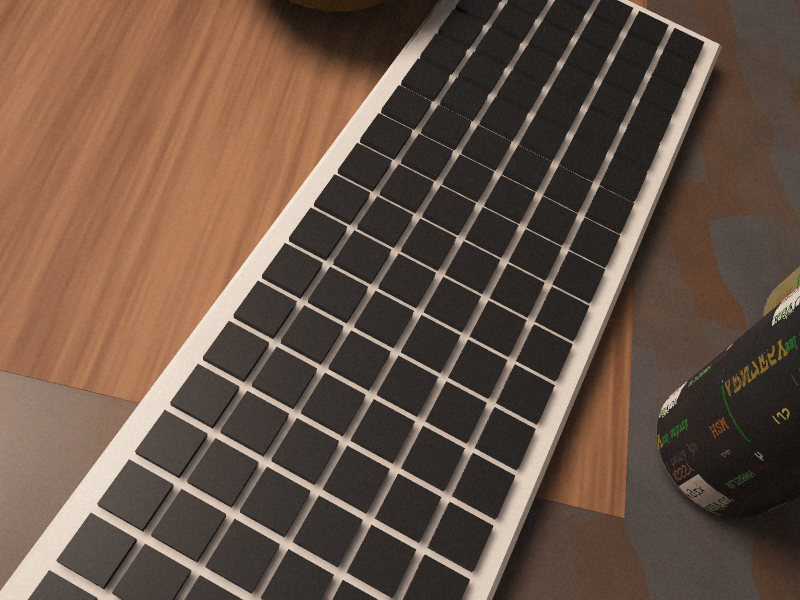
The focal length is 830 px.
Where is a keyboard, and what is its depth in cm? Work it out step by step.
Location: (399, 327)
Edges: (257, 246), (548, 461)
Apparent span = sqrt((548 - 257)^2 + (461 - 246)^2) = 362 px
Physical span: about 13.0 cm
Depth = focal length * physical span / apparent span = 830 * 13.0 / 362 = 29.8 cm
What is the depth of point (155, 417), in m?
0.27
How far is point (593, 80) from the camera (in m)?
0.38
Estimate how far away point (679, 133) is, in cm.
37.2
